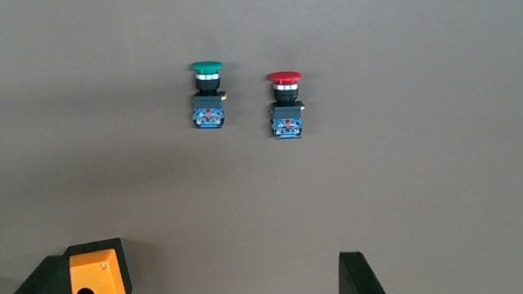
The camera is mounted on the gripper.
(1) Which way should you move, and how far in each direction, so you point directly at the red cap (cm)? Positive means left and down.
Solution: (-7.4, -3.8)
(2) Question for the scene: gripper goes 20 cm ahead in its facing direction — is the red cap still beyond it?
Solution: yes
